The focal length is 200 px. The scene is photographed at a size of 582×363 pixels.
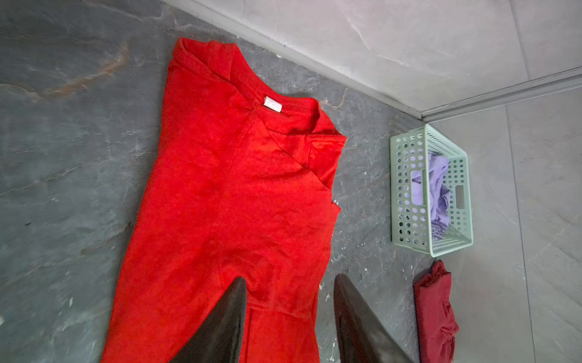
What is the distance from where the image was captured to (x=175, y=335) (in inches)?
7.56

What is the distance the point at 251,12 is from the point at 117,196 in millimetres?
261

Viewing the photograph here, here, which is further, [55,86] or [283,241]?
[283,241]

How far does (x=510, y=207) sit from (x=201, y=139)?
0.766m

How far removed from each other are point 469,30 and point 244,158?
41.1 cm

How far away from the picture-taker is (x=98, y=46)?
0.576 feet

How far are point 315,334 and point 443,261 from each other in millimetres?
575

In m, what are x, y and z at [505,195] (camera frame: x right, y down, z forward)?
(0.583, 0.057, 0.551)

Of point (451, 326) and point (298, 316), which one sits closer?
point (298, 316)

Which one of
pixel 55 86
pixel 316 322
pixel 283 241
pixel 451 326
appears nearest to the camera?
pixel 55 86

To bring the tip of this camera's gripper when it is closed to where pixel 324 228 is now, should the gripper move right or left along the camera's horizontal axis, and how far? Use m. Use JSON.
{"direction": "right", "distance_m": 0.054}

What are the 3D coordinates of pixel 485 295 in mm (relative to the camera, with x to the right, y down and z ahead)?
(558, 330, 583)

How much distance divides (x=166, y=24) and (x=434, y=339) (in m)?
0.776

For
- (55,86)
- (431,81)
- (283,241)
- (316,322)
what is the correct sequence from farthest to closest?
(431,81), (316,322), (283,241), (55,86)

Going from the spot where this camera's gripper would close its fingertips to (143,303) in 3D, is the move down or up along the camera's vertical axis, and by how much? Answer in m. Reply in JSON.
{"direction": "down", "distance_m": 0.057}

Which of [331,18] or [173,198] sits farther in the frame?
[331,18]

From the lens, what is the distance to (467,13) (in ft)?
0.980

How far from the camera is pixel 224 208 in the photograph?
23.2cm

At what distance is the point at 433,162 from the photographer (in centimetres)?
54.5

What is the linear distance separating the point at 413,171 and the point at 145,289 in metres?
0.469

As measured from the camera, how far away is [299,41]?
331mm

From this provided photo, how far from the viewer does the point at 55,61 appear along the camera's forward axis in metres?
0.160

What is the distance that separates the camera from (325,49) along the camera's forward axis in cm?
35.4

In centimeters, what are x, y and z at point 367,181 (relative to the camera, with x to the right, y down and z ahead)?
(15.8, 1.7, 41.8)

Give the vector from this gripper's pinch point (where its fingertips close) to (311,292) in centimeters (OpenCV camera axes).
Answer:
(3.1, 11.1, 20.2)

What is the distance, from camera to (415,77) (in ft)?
1.491

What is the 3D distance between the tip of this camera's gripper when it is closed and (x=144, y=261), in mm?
157
